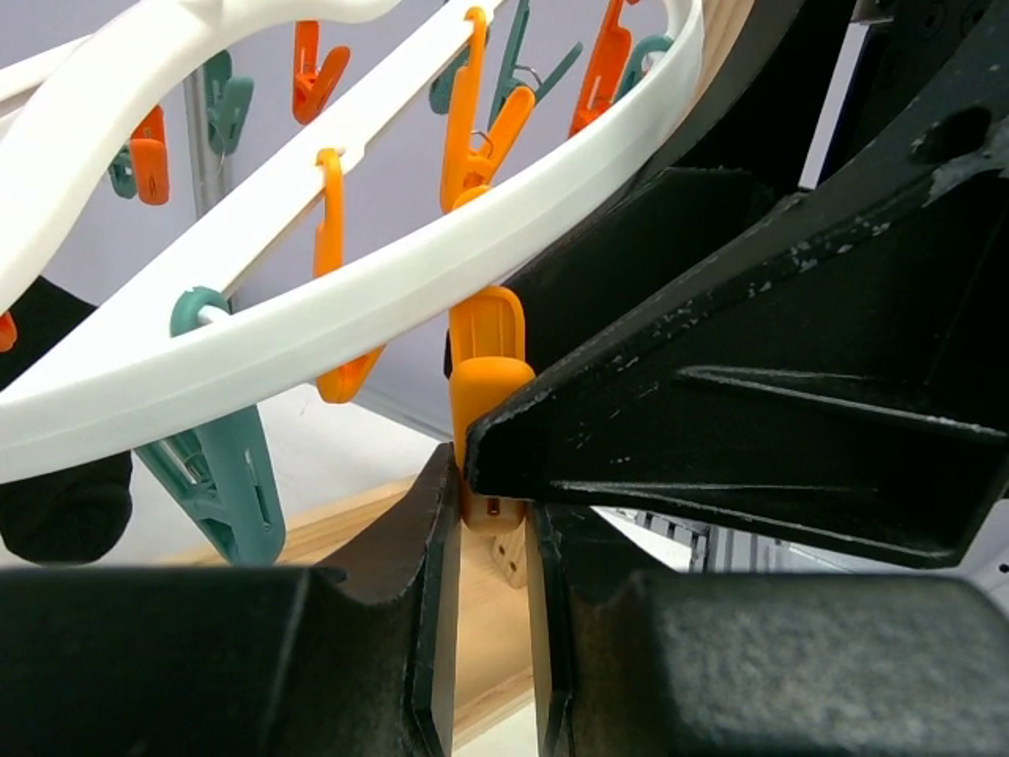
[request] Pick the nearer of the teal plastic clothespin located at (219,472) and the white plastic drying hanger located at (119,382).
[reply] It looks like the white plastic drying hanger is nearer.
